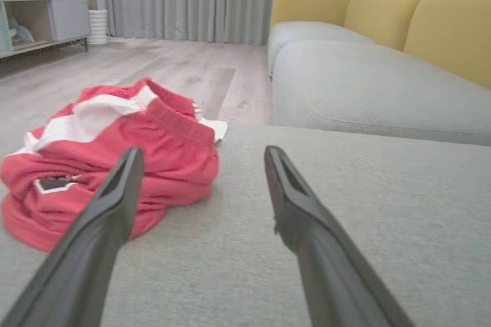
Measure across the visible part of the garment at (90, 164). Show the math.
Physical size ≈ 19.9 cm
Endpoints: (1, 178), (213, 146)
Apparent size = √((213 - 1)² + (178 - 146)²) = 214 px
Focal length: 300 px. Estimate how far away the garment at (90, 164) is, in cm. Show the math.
Distance from the camera = focal length · physical size / apparent size = 300 · 19.9 / 214 = 27.9 cm
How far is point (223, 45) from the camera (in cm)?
356.6
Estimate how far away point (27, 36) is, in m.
2.353
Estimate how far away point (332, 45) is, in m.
1.329
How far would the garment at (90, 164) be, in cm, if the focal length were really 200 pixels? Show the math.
Distance from the camera = focal length · physical size / apparent size = 200 · 19.9 / 214 = 18.6 cm
